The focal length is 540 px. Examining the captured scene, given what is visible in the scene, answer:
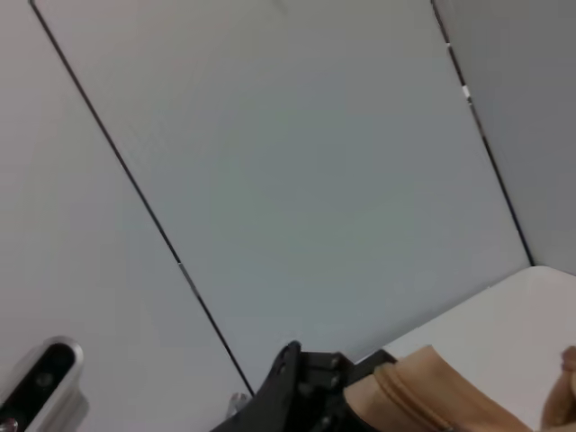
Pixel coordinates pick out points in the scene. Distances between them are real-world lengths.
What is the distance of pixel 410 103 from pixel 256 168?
0.664ft

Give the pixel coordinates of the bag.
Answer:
[433, 396]

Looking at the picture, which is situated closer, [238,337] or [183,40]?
[183,40]

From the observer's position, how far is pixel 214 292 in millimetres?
666

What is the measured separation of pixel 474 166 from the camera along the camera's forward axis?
689 mm

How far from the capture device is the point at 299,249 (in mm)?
673

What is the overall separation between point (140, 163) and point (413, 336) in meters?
0.386

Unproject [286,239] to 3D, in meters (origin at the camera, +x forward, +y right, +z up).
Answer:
(0.668, -0.009, -0.028)

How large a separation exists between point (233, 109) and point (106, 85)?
13.8 cm

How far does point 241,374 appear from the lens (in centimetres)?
69.7

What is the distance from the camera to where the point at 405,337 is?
0.680 m

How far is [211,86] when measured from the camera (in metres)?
0.616

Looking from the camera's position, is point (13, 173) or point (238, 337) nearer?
point (13, 173)

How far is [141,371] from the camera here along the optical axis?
670mm

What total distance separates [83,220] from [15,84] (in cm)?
16.0

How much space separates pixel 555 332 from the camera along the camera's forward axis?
0.561m

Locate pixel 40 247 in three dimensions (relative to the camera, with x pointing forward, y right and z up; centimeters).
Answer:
(61.9, -28.6, -3.5)
